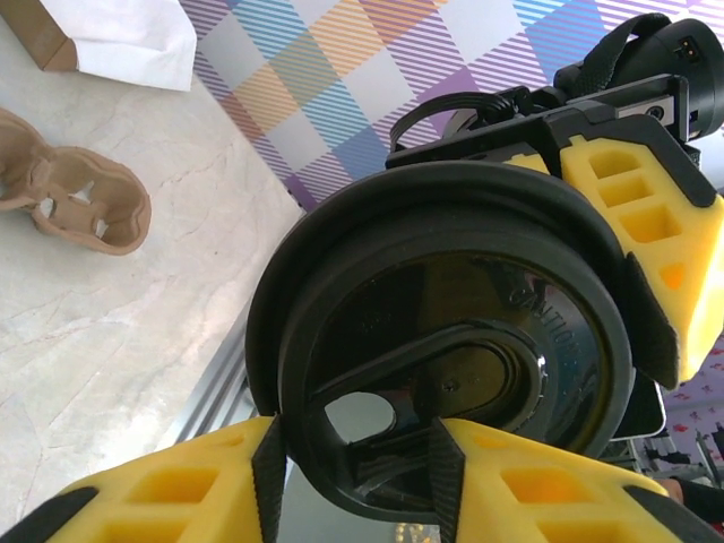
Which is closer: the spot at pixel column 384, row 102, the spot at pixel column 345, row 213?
the spot at pixel column 345, row 213
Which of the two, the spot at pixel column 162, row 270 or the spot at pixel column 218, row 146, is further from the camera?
the spot at pixel column 218, row 146
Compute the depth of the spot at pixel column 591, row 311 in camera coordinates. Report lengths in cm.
approximately 8.4cm
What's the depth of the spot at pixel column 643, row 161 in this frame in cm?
approximately 10.9cm
